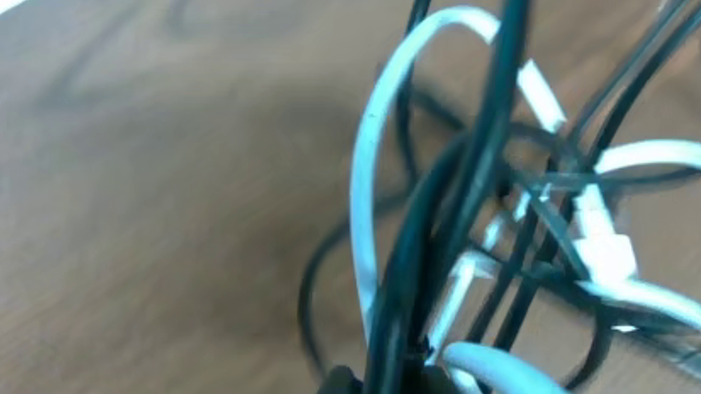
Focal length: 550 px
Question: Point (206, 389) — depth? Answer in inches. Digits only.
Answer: 11.2

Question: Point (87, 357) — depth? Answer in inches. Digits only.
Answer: 11.8

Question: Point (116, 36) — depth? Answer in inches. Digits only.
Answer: 15.5

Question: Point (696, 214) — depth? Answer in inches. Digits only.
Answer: 11.3

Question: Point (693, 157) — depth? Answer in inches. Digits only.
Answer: 11.9

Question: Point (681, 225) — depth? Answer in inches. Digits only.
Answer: 11.3

